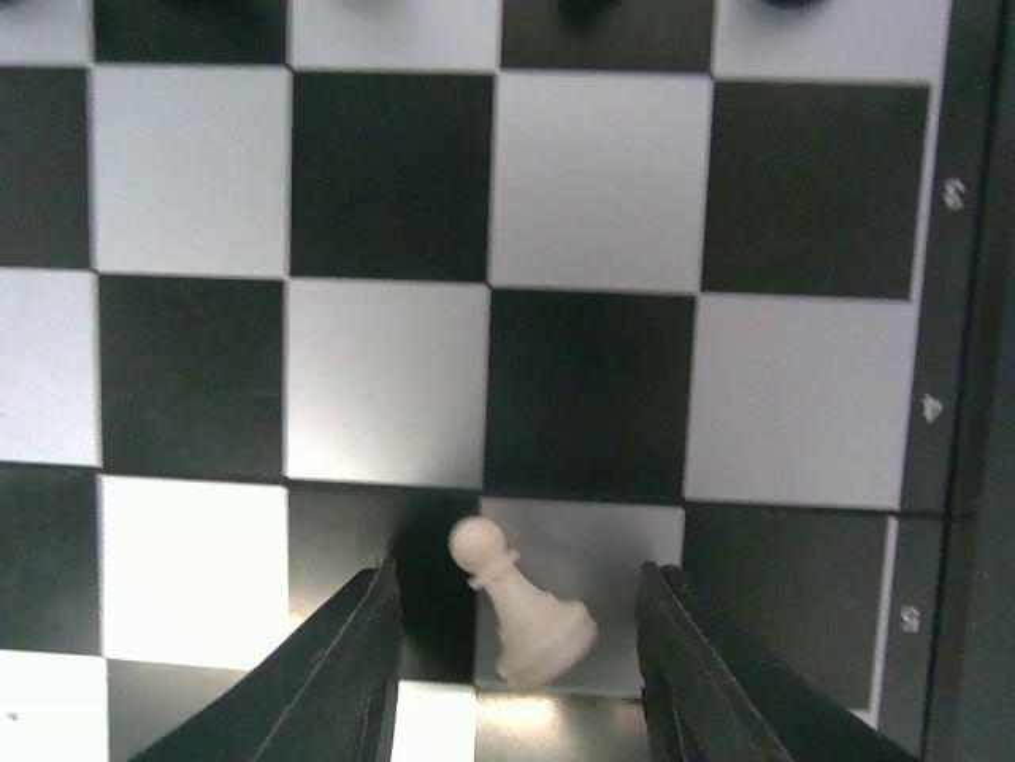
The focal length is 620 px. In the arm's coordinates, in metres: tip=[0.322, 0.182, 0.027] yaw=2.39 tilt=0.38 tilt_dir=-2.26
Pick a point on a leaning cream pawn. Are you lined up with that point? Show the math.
Leaning cream pawn: at (516, 611)
Where the gripper would land: (519, 598)
Gap right in the picture ≈ 0.000 m
Gap up in the picture ≈ 0.001 m
Picture right, in the arm's axes = (cos(yaw), sin(yaw)) = (cos(2.39), sin(2.39)) = (-0.731, 0.683)
Picture up, in the arm's axes = (-sin(yaw), cos(yaw)) = (-0.683, -0.731)
Move = gap right * picture right + gap up * picture up = 0.000 * (-0.731, 0.683) + 0.001 * (-0.683, -0.731) = (-0.001, -0.001) m
Target = tip + move = (0.322, 0.182) + (-0.001, -0.001) = (0.321, 0.181) m
Length of the move = sqrt((-0.001)^2 + (-0.001)^2) = 0.001 m
Lined up (within 0.02 m)? 0.001 < 0.02, so yes
